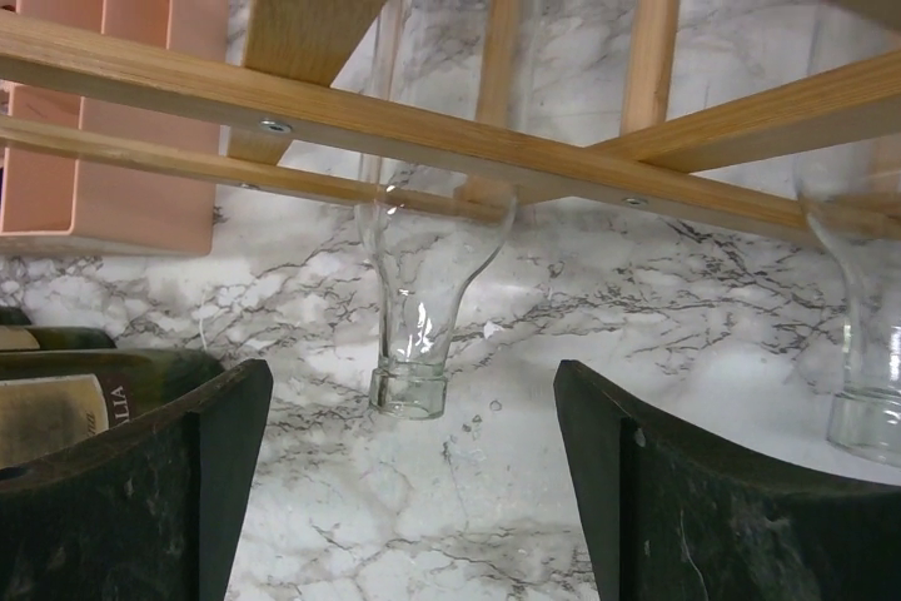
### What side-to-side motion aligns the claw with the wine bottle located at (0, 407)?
168 mm to the left, more or less.

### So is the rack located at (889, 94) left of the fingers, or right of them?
Right for the rack located at (889, 94).

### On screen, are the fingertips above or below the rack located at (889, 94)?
The fingertips appear below the rack located at (889, 94) in the camera image.

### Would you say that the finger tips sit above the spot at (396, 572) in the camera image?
Yes.

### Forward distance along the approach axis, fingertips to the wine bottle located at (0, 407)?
Close to 25 mm.

